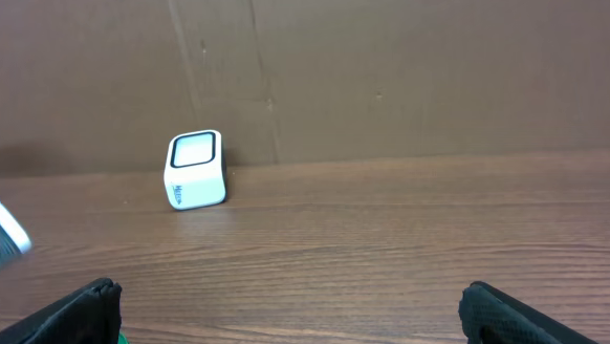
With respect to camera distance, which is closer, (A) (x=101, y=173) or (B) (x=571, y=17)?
(B) (x=571, y=17)

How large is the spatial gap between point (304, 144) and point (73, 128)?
500 mm

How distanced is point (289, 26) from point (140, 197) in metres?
0.391

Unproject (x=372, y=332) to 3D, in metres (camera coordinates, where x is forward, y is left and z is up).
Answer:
(0.293, -0.058, -0.139)

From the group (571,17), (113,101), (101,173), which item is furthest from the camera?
(101,173)

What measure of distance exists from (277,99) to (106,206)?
0.352 metres

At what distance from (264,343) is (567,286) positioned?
28.2cm

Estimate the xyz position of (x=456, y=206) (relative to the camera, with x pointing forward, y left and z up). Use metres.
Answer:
(0.455, -0.202, -0.045)

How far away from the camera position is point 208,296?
0.358 meters

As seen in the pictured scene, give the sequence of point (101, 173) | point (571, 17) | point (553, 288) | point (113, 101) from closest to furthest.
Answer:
point (553, 288) → point (571, 17) → point (113, 101) → point (101, 173)

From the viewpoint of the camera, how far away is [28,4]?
0.609 meters

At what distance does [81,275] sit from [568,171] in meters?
0.683

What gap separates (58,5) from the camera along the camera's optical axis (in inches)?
23.60

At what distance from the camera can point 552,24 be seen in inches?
19.37

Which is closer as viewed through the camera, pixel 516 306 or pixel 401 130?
pixel 516 306

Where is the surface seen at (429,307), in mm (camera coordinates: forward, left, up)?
(311, -114, -124)

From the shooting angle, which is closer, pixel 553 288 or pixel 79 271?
pixel 553 288

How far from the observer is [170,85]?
2.065 feet

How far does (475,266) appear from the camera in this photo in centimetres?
35.1

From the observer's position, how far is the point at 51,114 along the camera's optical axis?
70.9 centimetres

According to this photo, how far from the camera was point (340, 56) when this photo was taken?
558mm

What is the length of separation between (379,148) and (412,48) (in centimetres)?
17.5

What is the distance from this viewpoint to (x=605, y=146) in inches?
21.76
